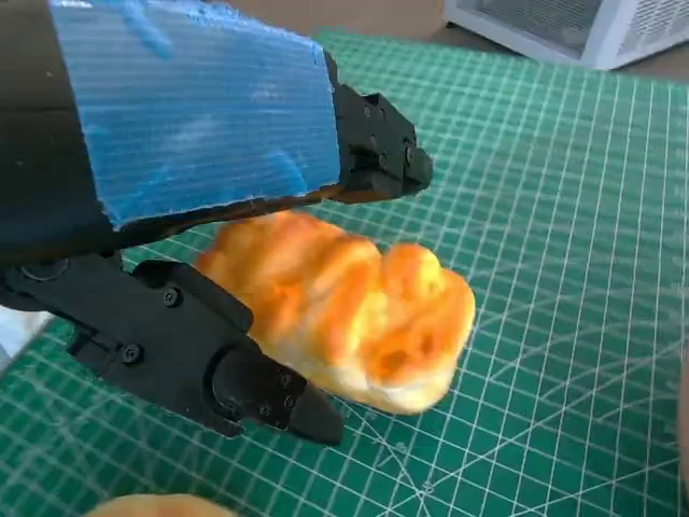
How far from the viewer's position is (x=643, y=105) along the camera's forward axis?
0.250 m

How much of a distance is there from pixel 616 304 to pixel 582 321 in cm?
1.8

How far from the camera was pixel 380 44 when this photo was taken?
0.317 m

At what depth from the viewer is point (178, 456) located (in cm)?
16.0

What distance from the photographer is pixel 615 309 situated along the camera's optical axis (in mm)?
176

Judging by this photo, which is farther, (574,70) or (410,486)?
(574,70)

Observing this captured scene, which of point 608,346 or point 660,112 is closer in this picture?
point 608,346

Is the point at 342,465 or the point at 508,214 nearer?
the point at 342,465

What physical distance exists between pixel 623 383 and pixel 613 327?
0.024m

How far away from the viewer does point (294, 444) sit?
0.159 metres

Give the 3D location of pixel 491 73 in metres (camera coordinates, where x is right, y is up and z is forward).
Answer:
(0.100, 0.126, 0.283)

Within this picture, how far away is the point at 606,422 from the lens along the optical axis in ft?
0.498

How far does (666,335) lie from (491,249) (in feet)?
0.251

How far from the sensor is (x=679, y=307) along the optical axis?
0.174m

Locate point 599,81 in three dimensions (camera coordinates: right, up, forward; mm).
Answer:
(164, 115, 268)

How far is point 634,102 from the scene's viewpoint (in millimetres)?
252
